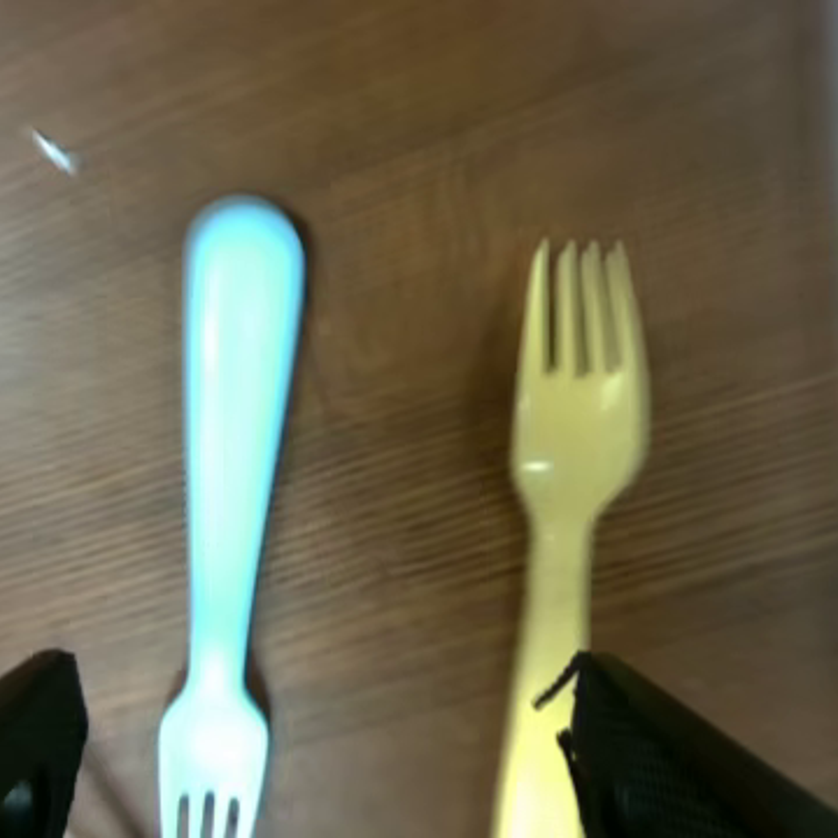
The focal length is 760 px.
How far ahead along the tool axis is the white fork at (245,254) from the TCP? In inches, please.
3.4
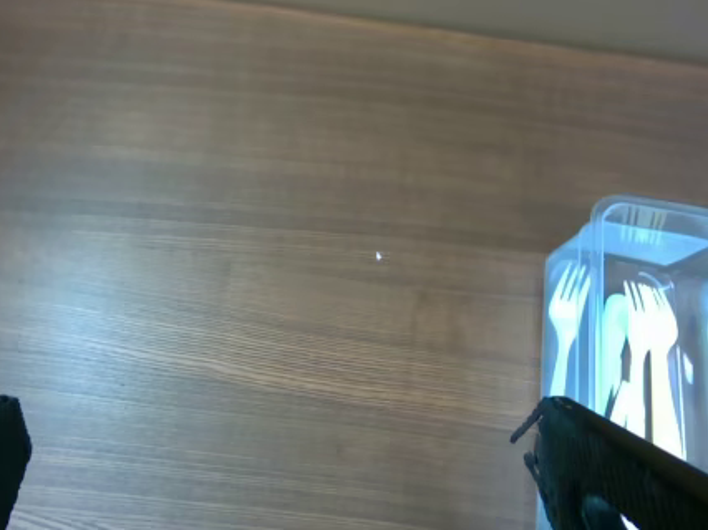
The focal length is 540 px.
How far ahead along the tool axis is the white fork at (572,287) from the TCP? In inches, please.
12.9
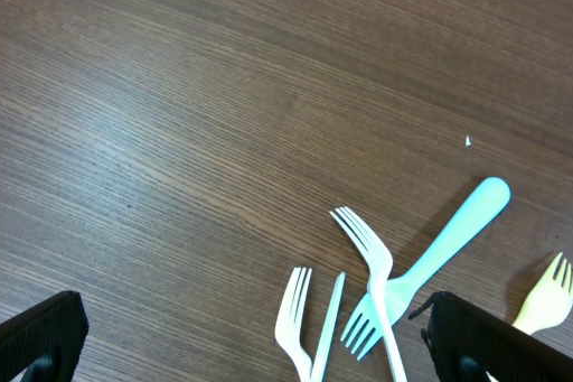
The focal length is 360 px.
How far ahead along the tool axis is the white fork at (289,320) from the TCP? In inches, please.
3.7
